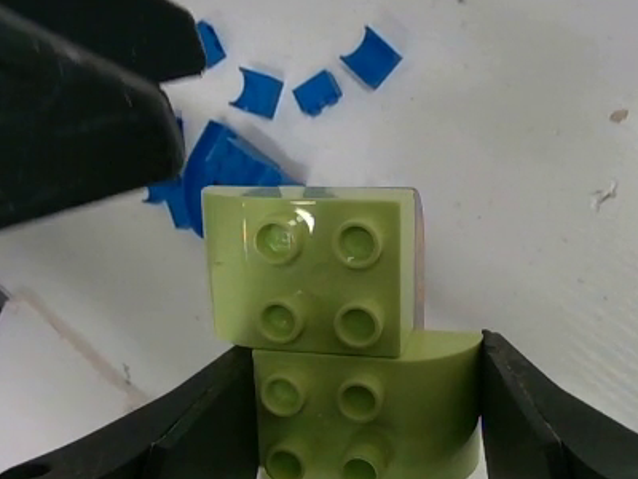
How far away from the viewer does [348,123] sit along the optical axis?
0.244 metres

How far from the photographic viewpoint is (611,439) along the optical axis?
0.078 metres

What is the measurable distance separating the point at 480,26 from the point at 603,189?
0.238 feet

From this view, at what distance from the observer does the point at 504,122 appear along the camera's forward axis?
0.218 meters

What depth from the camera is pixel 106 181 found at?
0.288 feet

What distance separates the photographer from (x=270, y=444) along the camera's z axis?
13.1 centimetres

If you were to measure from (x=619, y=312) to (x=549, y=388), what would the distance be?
0.117 meters

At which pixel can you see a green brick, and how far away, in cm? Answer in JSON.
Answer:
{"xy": [361, 431], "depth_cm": 12.6}

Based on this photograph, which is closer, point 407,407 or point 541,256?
point 407,407

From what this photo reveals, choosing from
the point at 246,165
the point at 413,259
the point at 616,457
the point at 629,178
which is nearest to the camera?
the point at 616,457

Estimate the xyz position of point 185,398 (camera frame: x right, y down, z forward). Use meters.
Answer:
(-0.022, 0.026, 0.106)

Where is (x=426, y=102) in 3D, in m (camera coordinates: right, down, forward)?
(0.040, -0.050, 0.231)

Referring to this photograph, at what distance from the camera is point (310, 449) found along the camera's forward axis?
12.8 cm

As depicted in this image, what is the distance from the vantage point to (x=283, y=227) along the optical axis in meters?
0.124

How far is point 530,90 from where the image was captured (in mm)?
214

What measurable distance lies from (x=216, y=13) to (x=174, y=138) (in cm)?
19.9

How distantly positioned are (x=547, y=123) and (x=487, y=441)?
0.405ft

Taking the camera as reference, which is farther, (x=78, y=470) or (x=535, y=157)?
(x=535, y=157)
